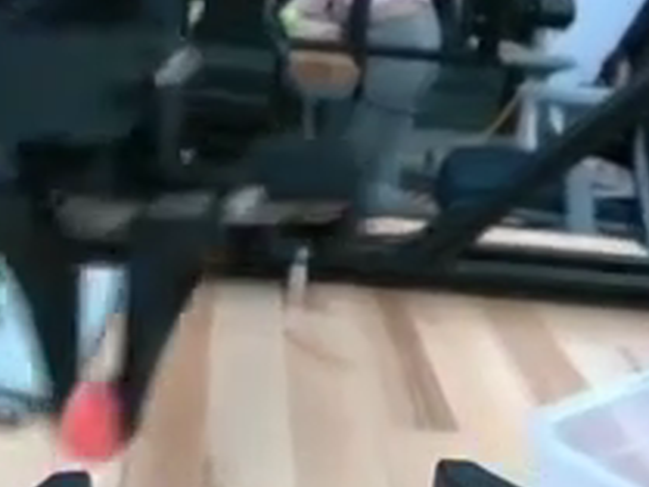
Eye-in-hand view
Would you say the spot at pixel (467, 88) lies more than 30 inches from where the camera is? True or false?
True.
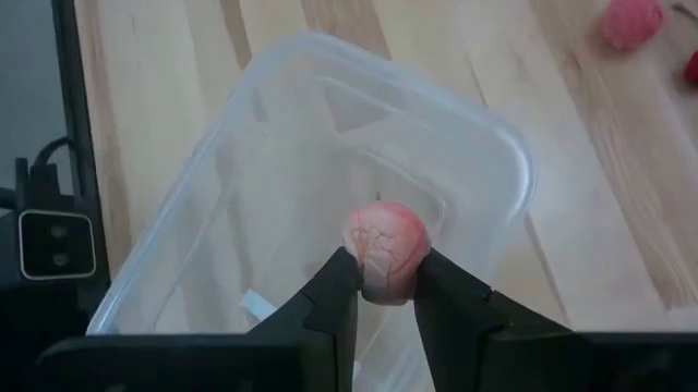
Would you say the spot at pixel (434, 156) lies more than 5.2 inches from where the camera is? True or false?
True.
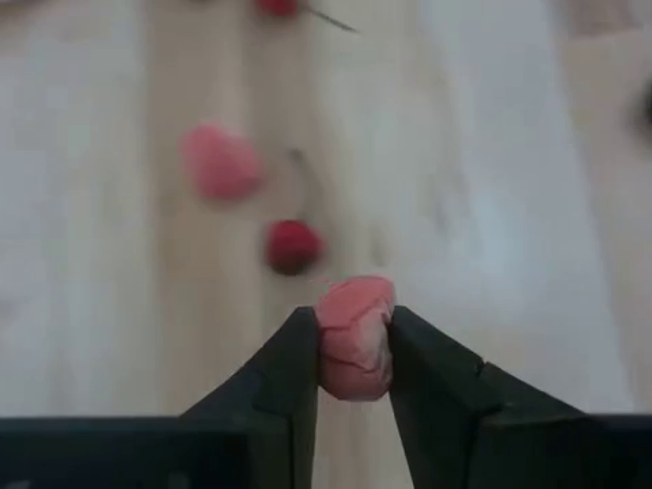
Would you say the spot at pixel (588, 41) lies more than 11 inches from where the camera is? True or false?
False.
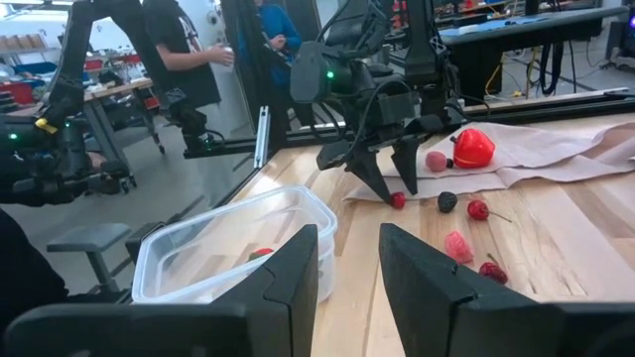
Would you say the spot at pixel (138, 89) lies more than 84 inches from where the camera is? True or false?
True.
